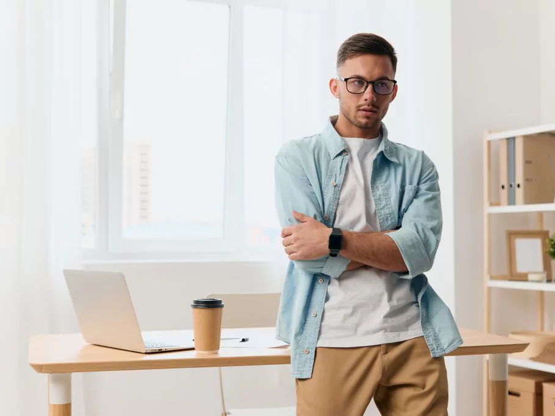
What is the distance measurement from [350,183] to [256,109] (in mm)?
1794

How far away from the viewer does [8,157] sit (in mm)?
2697

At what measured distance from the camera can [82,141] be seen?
9.94 ft

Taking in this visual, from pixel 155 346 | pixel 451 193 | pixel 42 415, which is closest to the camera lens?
pixel 155 346

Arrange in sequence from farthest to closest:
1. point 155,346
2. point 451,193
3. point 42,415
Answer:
point 451,193 → point 42,415 → point 155,346

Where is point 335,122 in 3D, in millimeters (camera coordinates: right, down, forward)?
(146, -215, 1689)

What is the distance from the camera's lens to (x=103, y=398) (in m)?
2.94

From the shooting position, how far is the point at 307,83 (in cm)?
318

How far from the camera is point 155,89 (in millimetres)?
3243

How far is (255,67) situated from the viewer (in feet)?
11.0

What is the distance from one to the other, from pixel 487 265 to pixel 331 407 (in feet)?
6.37

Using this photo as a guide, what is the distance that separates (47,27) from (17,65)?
0.20m

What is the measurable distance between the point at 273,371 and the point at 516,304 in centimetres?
126

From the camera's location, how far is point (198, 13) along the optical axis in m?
3.32

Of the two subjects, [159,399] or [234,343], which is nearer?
[234,343]

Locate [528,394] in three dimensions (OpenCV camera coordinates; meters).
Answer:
(1.14, 0.85, 3.05)

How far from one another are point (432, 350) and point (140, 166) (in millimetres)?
2042

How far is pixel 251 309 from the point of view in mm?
2406

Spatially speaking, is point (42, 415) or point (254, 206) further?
point (254, 206)

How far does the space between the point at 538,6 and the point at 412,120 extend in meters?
0.87

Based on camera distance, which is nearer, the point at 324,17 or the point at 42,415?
the point at 42,415

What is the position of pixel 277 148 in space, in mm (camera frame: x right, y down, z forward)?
(0, -288, 3285)

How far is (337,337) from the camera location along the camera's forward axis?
4.87ft
